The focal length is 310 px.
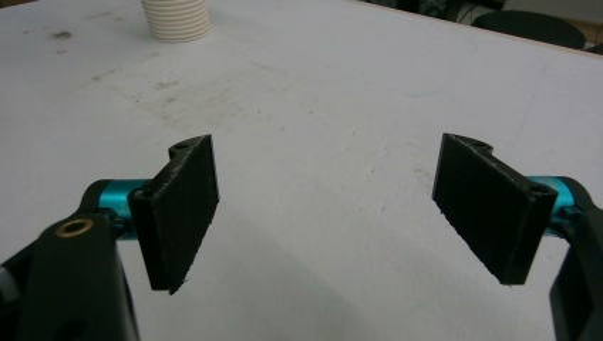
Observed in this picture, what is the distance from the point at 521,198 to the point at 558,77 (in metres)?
0.326

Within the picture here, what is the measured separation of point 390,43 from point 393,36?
23mm

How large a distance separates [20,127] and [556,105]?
1.490 feet

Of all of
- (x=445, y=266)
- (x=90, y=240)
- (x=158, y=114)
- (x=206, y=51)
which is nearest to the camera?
(x=90, y=240)

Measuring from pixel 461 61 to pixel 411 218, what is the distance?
23.0 centimetres

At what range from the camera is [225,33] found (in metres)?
0.387

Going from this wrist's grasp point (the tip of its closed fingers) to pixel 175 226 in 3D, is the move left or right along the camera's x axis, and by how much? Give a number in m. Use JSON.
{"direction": "left", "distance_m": 0.041}

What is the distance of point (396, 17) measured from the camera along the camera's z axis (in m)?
0.423

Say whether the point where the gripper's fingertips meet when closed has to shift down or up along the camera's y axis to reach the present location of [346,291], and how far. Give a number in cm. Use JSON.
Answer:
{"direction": "down", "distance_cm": 5.4}

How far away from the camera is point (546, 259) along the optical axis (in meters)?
0.166

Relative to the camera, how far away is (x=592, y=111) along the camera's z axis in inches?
10.38

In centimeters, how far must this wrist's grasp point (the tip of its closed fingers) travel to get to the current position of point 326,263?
6.8

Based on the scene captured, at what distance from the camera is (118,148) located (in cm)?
23.2

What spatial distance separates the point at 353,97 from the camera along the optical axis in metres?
0.280

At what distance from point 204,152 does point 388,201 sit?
129 mm

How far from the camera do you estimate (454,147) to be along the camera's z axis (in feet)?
0.323

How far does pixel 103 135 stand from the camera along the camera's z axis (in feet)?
0.793

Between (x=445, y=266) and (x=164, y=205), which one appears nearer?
(x=164, y=205)

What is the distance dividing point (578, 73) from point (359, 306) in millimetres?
343

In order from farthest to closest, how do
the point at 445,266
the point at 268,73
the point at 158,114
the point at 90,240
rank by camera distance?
1. the point at 268,73
2. the point at 158,114
3. the point at 445,266
4. the point at 90,240

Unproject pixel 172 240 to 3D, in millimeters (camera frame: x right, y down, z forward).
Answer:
(-32, 18, 77)

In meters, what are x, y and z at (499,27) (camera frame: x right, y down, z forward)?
(0.619, -0.444, 0.955)

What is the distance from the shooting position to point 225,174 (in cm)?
21.2

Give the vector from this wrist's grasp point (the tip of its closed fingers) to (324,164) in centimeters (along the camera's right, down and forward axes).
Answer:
(0.8, -1.1, 10.6)

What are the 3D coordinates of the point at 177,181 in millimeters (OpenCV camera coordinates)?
(-33, 3, 81)

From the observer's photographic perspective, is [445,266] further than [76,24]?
No

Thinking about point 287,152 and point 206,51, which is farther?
point 206,51
